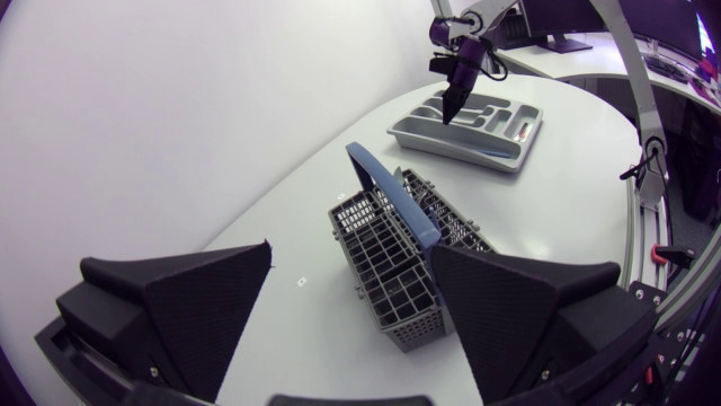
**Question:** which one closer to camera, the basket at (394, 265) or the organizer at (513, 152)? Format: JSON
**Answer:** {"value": "basket"}

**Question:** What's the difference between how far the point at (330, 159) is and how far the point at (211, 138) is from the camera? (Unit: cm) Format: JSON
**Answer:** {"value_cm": 14.5}

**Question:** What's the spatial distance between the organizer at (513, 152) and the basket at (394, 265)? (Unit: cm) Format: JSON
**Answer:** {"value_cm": 40.5}

